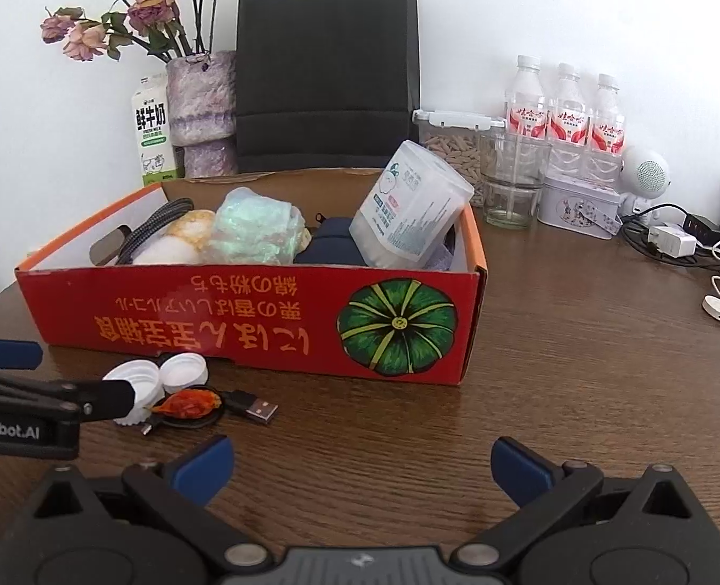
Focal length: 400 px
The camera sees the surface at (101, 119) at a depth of 69 cm.
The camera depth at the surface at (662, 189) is 44 cm.
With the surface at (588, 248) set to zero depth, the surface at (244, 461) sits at -24 cm.
